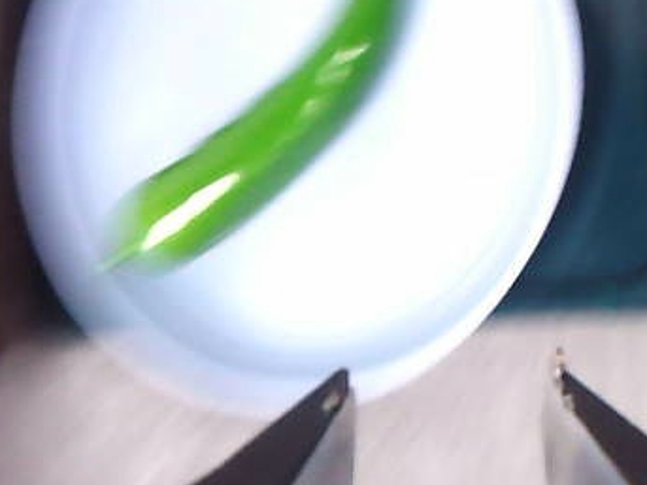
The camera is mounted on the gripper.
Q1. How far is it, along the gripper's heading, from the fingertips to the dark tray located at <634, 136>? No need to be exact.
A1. 14 cm

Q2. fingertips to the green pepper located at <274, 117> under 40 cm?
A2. yes

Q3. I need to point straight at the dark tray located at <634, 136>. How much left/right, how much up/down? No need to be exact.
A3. right by 5 cm, then up by 1 cm

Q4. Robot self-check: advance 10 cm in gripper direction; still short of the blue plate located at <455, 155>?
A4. yes

